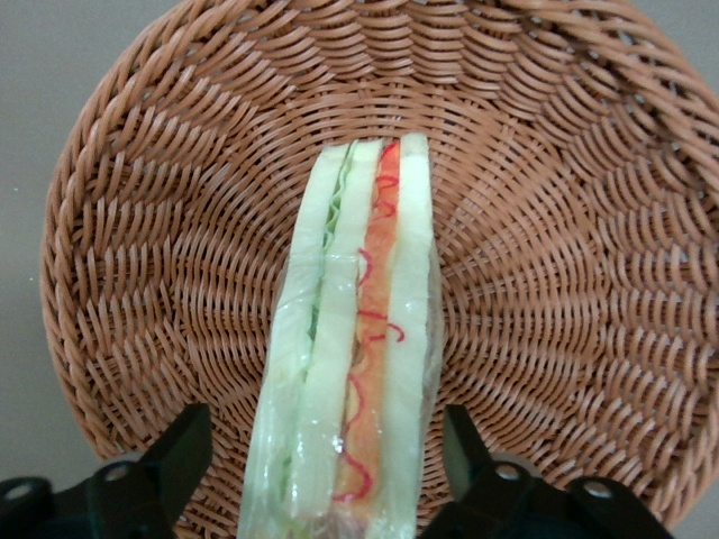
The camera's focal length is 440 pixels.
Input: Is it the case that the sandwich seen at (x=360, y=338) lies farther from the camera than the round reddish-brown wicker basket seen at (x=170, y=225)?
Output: No
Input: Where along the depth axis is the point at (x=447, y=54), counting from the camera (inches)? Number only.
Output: 6.8
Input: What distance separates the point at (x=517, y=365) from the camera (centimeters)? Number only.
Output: 21.6
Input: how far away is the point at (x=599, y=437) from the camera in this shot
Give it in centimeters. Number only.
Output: 20.5
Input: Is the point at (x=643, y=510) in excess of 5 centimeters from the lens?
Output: Yes
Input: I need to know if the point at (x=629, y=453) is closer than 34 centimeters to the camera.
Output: Yes
